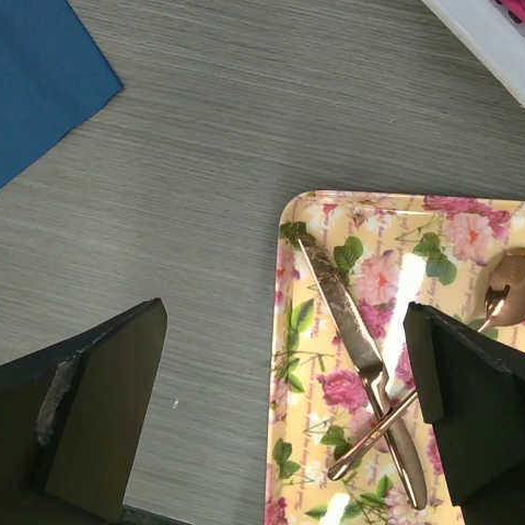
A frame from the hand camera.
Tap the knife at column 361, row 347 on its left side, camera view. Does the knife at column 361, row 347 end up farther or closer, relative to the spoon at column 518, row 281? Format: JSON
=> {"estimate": "closer"}
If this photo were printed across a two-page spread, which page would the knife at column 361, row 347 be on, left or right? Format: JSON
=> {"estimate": "right"}
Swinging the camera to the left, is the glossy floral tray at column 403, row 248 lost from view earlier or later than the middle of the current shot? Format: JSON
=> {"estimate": "earlier"}
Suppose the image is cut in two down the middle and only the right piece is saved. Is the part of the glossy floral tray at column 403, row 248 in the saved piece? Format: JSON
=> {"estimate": "yes"}
